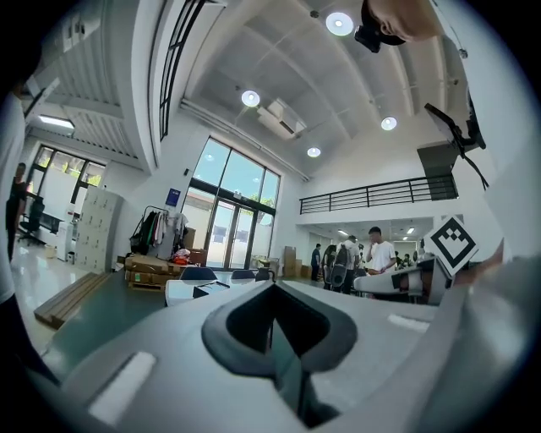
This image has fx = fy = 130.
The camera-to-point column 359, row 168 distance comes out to 402 cm.
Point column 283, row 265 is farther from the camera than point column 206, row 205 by 114 cm.
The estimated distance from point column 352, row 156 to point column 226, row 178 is 482 cm.
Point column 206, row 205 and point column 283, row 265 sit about 346 cm from each other.
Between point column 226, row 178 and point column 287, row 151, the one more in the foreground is point column 226, row 178.
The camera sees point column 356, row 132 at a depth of 409 cm.
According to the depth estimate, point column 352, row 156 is 429 cm from the camera.
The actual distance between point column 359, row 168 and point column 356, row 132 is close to 170 cm.
